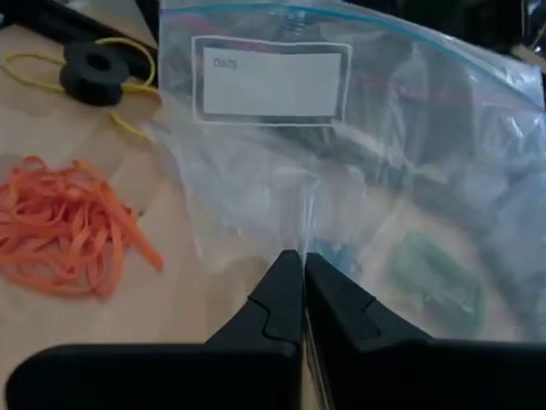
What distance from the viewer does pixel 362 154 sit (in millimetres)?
128

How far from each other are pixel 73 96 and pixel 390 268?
0.400 meters

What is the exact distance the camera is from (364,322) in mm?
64

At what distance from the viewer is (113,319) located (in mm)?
244

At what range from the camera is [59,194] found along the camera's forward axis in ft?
0.877

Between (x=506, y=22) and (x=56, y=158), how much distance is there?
0.373m

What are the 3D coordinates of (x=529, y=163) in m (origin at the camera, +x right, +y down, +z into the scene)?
(0.090, -0.015, 0.131)

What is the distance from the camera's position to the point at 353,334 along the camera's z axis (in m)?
0.060

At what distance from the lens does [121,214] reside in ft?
0.951

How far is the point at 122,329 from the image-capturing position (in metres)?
0.241

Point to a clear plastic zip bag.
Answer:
(373, 195)

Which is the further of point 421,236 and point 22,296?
point 22,296

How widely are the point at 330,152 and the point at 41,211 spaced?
0.232 m

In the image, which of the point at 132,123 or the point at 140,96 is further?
the point at 140,96

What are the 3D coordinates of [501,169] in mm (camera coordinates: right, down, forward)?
(80, -13, 131)

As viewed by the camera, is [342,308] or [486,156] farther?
[486,156]

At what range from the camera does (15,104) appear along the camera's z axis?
1.146 ft

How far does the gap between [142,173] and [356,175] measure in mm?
282
